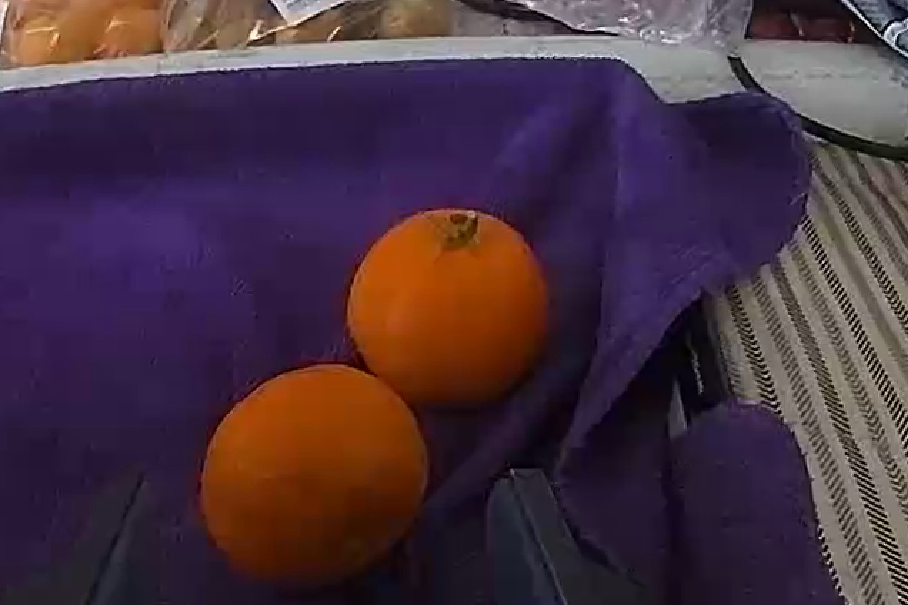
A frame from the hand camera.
With the gripper at the image centre, which of its sides is less likely to bump the orange located at x=311, y=483, right or left?
=> right
If you had to point to where the orange located at x=311, y=483 is, would you point right or left of centre?
=> left
